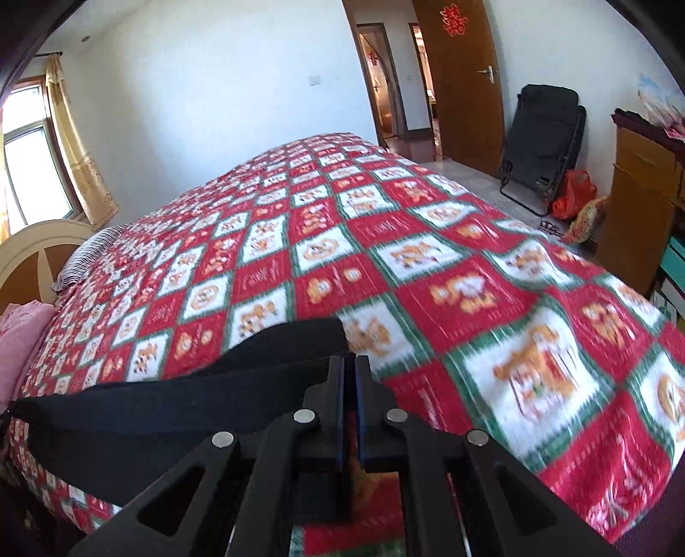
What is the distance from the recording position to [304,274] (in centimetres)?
32.5

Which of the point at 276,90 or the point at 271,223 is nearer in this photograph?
the point at 271,223

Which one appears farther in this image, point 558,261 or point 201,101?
point 201,101

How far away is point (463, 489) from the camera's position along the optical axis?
0.053m

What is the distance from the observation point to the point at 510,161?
1.433 metres

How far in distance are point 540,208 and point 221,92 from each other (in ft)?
8.615

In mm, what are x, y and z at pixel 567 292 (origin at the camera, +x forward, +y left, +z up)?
(165, -189, 2)

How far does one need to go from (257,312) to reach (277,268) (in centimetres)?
8.6

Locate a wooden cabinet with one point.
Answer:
(638, 202)

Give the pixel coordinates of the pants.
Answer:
(171, 403)

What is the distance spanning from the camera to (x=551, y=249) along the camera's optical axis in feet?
0.768

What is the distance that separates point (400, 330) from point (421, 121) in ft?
14.428

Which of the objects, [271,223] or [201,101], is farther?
[201,101]

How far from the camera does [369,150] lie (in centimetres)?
77.9

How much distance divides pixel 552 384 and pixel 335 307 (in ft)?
0.639

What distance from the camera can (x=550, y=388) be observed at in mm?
97

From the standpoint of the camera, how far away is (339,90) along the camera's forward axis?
70.63 inches

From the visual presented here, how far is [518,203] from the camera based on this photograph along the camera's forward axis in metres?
1.481

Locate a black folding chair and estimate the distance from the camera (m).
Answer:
(544, 142), 1.093 m

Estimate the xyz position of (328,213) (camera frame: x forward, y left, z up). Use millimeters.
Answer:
(456, 30, 145)

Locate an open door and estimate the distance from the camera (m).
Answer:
[463,82], 1.581 m
